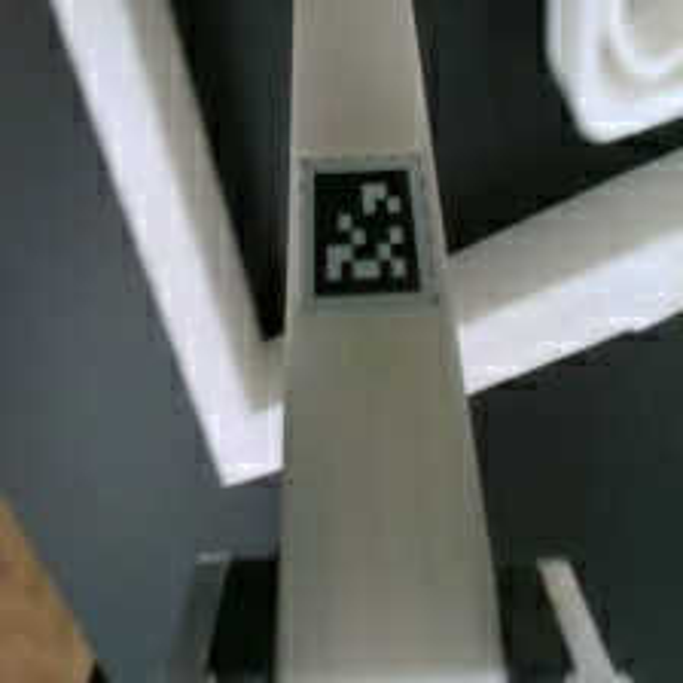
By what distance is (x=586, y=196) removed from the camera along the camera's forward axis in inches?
7.80

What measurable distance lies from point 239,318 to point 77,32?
8.1cm

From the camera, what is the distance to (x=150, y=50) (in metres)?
0.163

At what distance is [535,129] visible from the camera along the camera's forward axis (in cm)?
19.0

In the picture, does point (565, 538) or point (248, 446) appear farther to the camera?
point (565, 538)

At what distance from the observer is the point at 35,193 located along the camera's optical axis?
0.678 feet

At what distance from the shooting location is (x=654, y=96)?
0.518ft

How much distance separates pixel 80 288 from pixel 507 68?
0.193 metres

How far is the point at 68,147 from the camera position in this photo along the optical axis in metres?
0.199

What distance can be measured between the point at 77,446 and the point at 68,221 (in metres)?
0.079

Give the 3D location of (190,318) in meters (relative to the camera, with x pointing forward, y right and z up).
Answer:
(0.189, -0.061, 0.004)

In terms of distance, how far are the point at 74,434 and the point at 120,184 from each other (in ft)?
0.391

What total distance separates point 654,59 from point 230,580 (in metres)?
0.156

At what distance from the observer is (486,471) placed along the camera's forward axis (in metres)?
0.258

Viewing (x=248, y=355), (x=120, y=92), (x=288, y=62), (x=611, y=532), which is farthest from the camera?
(x=611, y=532)

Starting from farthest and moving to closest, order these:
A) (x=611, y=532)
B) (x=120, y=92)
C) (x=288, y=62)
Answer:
1. (x=611, y=532)
2. (x=288, y=62)
3. (x=120, y=92)

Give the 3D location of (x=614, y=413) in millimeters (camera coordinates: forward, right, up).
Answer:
(244, 135, -22)

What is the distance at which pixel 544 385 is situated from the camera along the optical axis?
238 millimetres

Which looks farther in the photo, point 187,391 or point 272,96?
point 187,391

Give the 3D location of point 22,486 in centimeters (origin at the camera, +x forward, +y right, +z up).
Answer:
(26.8, -18.0, -4.7)

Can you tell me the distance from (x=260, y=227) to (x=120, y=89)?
6.3 cm

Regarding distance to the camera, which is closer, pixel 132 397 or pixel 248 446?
pixel 248 446

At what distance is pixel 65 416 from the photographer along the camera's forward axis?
0.249 metres
